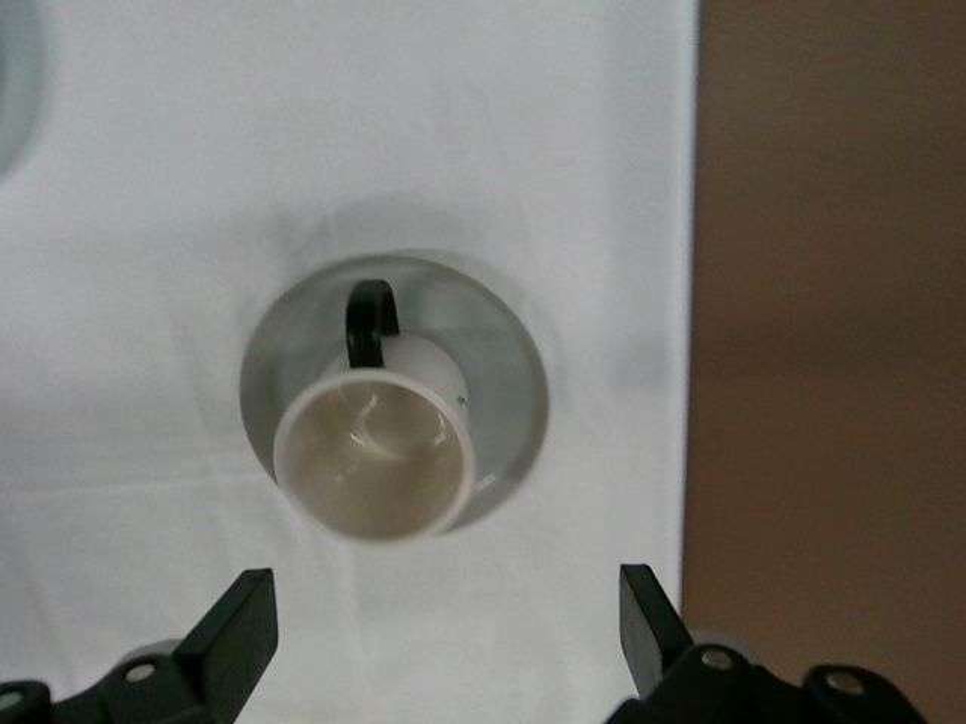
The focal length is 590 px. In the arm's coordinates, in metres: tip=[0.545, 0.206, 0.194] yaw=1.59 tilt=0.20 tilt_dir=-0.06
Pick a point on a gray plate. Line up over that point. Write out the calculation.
Gray plate: at (444, 305)
Where the gripper would land: (464, 419)
Error right in the image ≈ -0.014 m
Error up in the image ≈ 0.035 m
Image right, in the arm's axes = (cos(yaw), sin(yaw)) = (cos(1.59), sin(1.59)) = (-0.019, 1.000)
Image up, in the arm's axes = (-sin(yaw), cos(yaw)) = (-1.000, -0.019)
Move = error right × image right + error up × image up = -0.014 × (-0.019, 1.000) + 0.035 × (-1.000, -0.019) = (-0.035, -0.015) m
New position = tip + move = (0.545, 0.206) + (-0.035, -0.015) = (0.510, 0.191) m
Length of the move = √((-0.035)² + (-0.015)²) = 0.038 m
Already lined up (within 0.02 m)? 0.038 ≥ 0.02, so no
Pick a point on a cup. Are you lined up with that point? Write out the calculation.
Cup: at (373, 445)
Where the gripper would land: (464, 419)
Error right in the image ≈ -0.061 m
Error up in the image ≈ -0.054 m
Image right, in the arm's axes = (cos(yaw), sin(yaw)) = (cos(1.59), sin(1.59)) = (-0.019, 1.000)
Image up, in the arm's axes = (-sin(yaw), cos(yaw)) = (-1.000, -0.019)
Move = error right × image right + error up × image up = -0.061 × (-0.019, 1.000) + (-0.054) × (-1.000, -0.019) = (0.055, -0.060) m
New position = tip + move = (0.545, 0.206) + (0.055, -0.060) = (0.600, 0.146) m
Length of the move = √(0.055² + (-0.060)²) = 0.081 m
Lined up (within 0.02 m)? 0.081 ≥ 0.02, so no
